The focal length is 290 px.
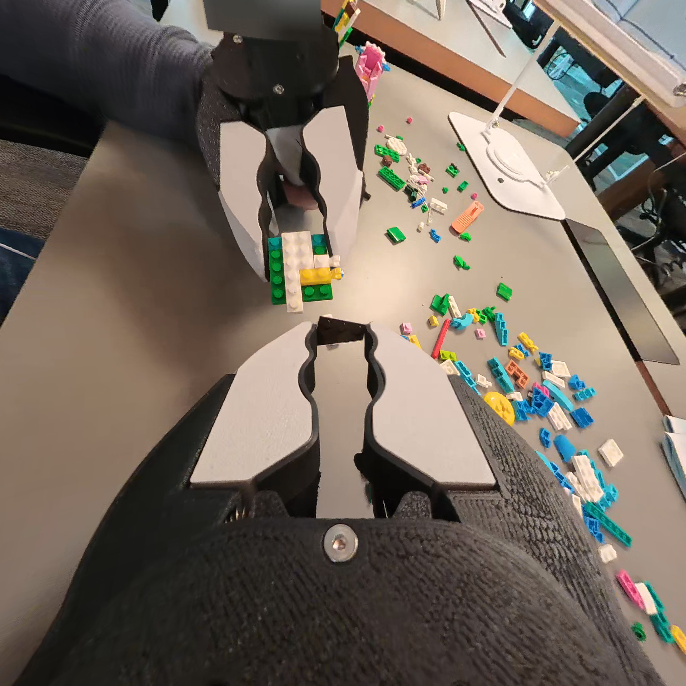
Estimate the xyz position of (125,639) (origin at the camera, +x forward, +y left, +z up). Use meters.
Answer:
(0.039, 0.030, -0.040)

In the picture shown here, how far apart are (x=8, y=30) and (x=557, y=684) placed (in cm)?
39.2

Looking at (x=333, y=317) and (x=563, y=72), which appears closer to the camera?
(x=333, y=317)

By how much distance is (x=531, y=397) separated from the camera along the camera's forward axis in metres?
0.258

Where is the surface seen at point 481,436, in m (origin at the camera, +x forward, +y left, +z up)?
(0.073, -0.035, -0.024)

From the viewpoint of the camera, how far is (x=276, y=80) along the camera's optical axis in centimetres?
16.2

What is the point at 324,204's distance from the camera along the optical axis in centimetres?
15.7

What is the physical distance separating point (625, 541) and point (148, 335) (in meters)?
0.381

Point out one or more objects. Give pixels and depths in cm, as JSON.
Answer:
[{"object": "orange brick separator", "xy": [467, 217], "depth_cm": 35.3}, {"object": "assembly", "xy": [293, 282], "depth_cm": 15.0}, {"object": "small black plate", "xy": [339, 334], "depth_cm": 14.5}]

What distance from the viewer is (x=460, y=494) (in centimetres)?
6.1

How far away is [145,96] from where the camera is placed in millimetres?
217

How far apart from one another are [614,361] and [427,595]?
0.430 m

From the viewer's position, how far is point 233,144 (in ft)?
0.532

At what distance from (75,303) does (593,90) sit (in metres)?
4.778

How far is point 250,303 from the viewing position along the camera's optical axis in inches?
8.11

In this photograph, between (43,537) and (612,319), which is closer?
(43,537)

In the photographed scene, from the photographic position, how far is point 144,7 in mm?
769
